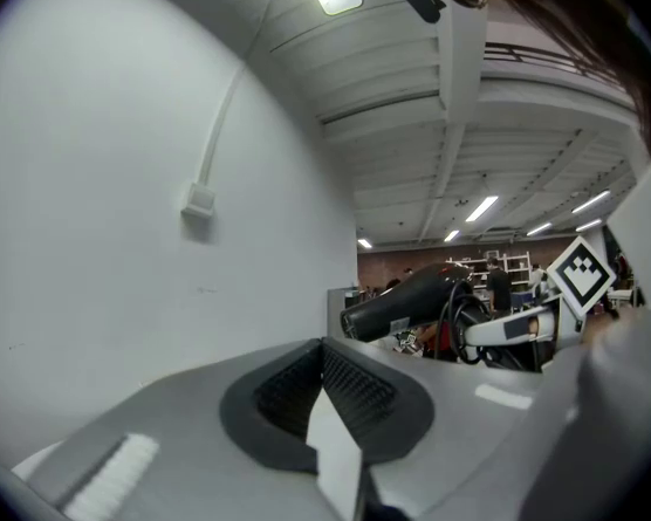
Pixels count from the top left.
Tell me the distance from the camera to the point at column 425, row 228. No need to be exact. Tell me briefly.
Roughly 3911mm from the viewpoint.

Looking at this photo, what's the depth of the point at column 239, row 206? No need to be exact. Tell me briefly.
I'd say 600mm.

Is the point at column 261, row 128 set back farther from the camera than the point at column 410, row 156? True or false?
false

How far apart, point to point, are the point at column 278, row 189 and the point at column 189, row 237? No need to be exact. Tell me briefly.
About 518mm, straight-line.

Estimate the camera's range to the point at column 398, row 151. No need to be exact. Tell me briefly.
Roughly 1876mm.

what's the real distance the point at column 239, row 206 to the point at column 398, row 151
No need to be exact. Tell me briefly.
It comes to 2098mm.

what is distance between the point at column 410, row 156 and the point at column 261, row 128
No need to be exact. Tell me briefly.
1977mm

